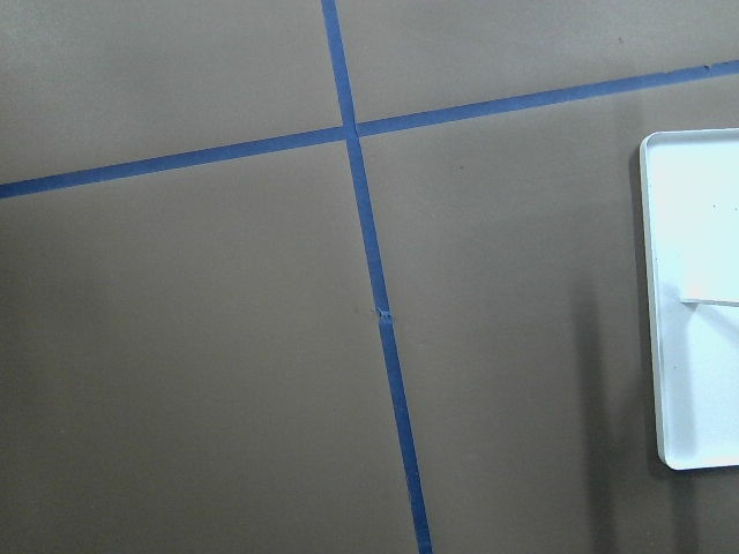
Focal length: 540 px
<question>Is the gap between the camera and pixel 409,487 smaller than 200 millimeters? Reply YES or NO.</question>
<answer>NO</answer>
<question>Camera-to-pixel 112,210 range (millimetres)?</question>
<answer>378 millimeters</answer>
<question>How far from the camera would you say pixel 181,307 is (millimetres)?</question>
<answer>379 millimeters</answer>
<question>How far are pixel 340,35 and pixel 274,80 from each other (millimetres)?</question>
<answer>57 millimeters</answer>
